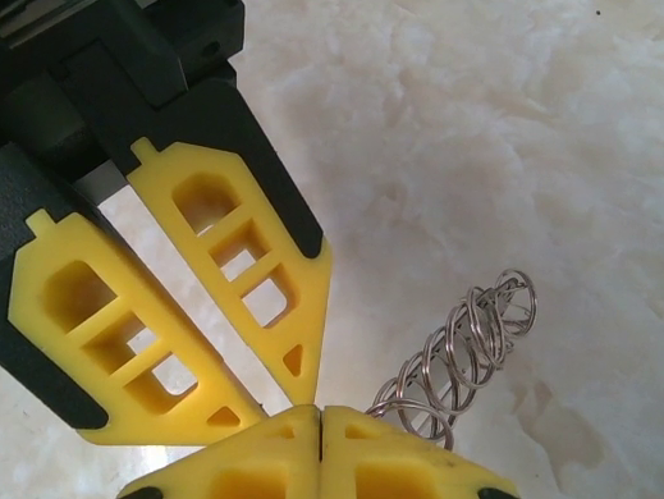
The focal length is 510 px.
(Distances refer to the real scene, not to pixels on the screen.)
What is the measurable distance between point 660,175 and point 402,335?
168 mm

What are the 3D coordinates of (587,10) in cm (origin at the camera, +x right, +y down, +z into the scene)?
(17.6, -16.4, 34.4)

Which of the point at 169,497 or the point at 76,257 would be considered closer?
the point at 169,497

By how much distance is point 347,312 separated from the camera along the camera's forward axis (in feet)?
0.87

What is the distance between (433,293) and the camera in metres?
0.26

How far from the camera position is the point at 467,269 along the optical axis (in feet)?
0.87

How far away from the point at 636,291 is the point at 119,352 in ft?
0.79

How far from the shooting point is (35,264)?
87 millimetres

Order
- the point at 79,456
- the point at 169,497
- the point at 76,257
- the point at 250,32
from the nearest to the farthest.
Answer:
the point at 169,497 < the point at 76,257 < the point at 79,456 < the point at 250,32

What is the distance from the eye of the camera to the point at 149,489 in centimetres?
6.5

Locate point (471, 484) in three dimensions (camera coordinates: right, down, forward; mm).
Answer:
(18, 30, 65)

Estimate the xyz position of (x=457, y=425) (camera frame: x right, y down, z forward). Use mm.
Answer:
(57, 80, 230)

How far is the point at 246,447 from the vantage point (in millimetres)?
75

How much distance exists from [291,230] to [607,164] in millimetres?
246

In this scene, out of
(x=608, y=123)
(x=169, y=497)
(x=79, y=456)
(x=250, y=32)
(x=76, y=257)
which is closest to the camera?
(x=169, y=497)

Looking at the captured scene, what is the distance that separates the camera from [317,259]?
107 millimetres

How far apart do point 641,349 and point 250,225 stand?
21.2cm

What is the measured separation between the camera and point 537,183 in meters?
0.28

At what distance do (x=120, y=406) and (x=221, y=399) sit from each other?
1.9 cm

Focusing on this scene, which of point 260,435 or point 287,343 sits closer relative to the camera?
point 260,435

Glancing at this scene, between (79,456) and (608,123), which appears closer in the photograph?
(79,456)

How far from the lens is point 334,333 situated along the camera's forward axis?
260mm

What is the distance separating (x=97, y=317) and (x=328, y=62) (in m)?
0.31
